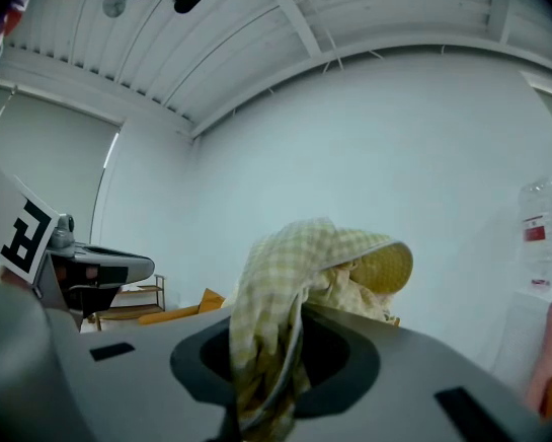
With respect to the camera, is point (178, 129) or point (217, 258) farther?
point (178, 129)

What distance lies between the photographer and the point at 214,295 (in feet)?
3.595

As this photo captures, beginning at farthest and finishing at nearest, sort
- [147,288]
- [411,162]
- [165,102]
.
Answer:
[165,102] > [147,288] > [411,162]

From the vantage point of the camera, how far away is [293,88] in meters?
1.186

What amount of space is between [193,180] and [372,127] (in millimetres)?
1869

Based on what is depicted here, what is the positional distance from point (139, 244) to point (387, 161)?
86.54 inches

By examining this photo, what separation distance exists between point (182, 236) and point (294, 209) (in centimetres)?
140.5

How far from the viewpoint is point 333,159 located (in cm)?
90.1

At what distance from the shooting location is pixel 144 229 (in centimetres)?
133.1

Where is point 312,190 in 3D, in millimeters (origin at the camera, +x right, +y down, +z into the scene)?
(231, -197, 944)

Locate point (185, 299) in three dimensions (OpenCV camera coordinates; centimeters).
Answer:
(-101.9, 87.7, 147.0)

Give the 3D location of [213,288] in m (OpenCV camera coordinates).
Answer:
(-0.568, 0.604, 1.258)

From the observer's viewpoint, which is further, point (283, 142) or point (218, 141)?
point (218, 141)

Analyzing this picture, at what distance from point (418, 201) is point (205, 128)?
2236 mm

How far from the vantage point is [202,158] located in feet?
5.652

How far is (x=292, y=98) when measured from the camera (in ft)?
3.836

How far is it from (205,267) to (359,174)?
1.467 meters

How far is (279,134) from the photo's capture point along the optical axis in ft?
3.822

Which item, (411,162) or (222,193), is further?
(222,193)

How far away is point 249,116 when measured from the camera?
1.415m

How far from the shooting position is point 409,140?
0.659m

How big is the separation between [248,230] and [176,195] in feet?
3.849

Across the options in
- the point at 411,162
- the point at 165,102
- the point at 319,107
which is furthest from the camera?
the point at 165,102
